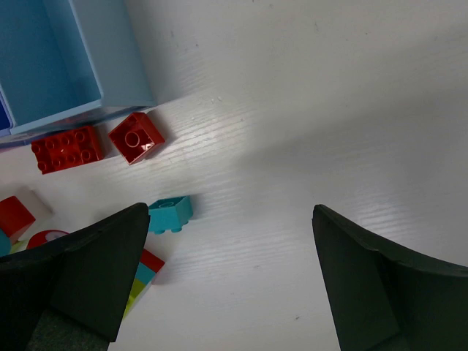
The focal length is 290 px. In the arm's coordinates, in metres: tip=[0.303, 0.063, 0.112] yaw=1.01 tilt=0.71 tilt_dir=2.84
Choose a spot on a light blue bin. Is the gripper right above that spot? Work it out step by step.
Light blue bin: pixel (72, 72)
Going straight down, the gripper lands at: (258, 174)
Offset right in the image: about -0.166 m
Offset up in the image: about 0.086 m
Image right, in the arm's axes = (cos(yaw), sin(yaw)) = (cos(1.01), sin(1.01)) = (0.532, 0.847)
Image up, in the arm's axes = (-sin(yaw), cos(yaw)) = (-0.847, 0.532)
Move = offset right * image right + offset up * image up = -0.166 * (0.532, 0.847) + 0.086 * (-0.847, 0.532) = (-0.161, -0.095) m
Goal = tip + move = (0.303, 0.063) + (-0.161, -0.095) = (0.142, -0.032) m
Length of the move = sqrt((-0.161)^2 + (-0.095)^2) = 0.187 m
Lined up (within 0.02 m)? 0.187 >= 0.02, so no
